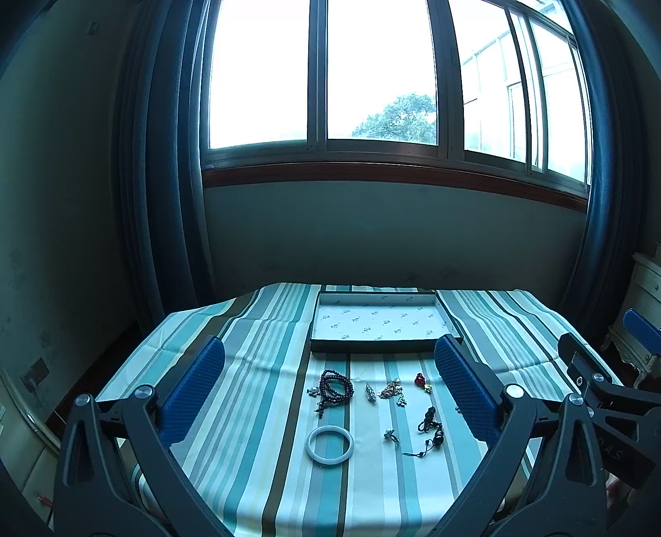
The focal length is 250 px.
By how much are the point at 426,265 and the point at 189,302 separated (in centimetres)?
97.3

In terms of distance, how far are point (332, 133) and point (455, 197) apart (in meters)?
0.568

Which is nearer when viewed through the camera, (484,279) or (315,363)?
(315,363)

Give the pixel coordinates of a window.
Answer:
[322,74]

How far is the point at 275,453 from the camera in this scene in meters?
0.279

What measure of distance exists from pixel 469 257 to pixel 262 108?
1.094 metres

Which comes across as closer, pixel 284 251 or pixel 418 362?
pixel 418 362

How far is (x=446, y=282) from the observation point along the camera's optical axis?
1023 mm

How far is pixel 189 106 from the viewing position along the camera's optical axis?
2.299ft

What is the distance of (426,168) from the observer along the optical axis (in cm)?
84.6

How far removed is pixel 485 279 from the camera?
3.297 feet

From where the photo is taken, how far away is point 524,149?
0.838 m

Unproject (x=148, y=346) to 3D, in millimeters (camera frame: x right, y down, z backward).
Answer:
(-422, 183, -454)

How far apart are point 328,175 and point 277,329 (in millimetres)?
584

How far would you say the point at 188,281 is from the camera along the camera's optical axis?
861 mm

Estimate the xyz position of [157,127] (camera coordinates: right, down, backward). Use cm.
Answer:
(-58.9, -47.7, -61.3)

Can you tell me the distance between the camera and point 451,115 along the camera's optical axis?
2.829 feet
